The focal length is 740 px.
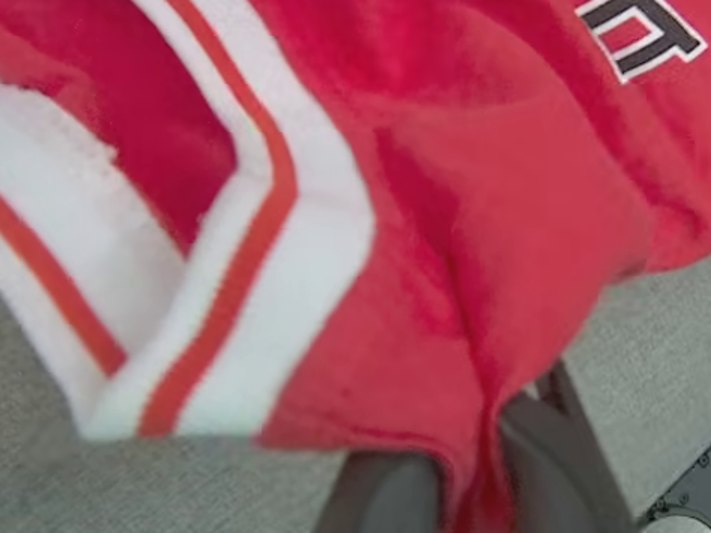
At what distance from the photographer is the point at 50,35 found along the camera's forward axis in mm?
154

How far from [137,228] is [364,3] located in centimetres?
6.8

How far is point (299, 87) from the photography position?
146mm

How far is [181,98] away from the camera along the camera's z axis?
151mm

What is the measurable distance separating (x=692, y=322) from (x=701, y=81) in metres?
0.085

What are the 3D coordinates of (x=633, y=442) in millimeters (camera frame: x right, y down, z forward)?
(93, 59, 237)

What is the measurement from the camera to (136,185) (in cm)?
14.3

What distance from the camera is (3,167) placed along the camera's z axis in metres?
0.138

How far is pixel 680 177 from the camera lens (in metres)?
0.191

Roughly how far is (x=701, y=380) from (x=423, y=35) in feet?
0.540

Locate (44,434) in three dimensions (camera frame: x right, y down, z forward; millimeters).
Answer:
(-70, 38, 175)

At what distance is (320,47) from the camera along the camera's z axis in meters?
0.158

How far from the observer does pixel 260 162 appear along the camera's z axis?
0.131 m

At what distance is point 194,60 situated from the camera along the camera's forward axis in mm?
145

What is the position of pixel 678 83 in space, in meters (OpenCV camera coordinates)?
(0.091, -0.052, 0.198)
